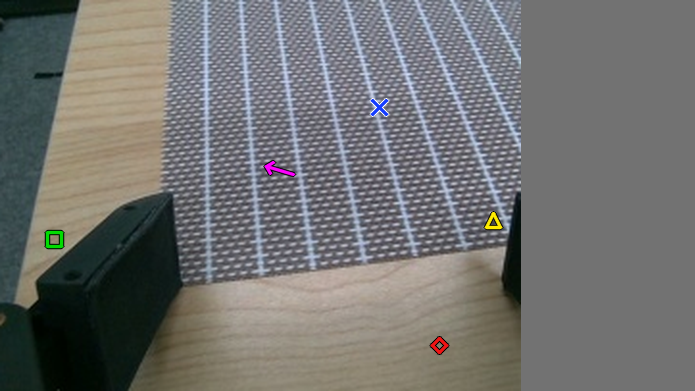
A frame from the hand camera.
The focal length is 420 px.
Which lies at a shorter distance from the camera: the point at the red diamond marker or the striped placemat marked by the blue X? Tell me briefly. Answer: The point at the red diamond marker, it seems.
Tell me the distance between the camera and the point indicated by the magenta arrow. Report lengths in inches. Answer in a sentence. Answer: The point indicated by the magenta arrow sits about 4.7in away.
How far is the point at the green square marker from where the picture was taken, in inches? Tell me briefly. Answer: Roughly 4.5in from the viewpoint.
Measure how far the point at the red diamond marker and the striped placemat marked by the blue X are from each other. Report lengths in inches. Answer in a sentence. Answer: I'd say 2.7in.
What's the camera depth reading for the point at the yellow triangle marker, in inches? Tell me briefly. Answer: About 4.0in from the camera.
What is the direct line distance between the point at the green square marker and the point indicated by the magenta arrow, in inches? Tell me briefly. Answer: Approximately 2.3in.
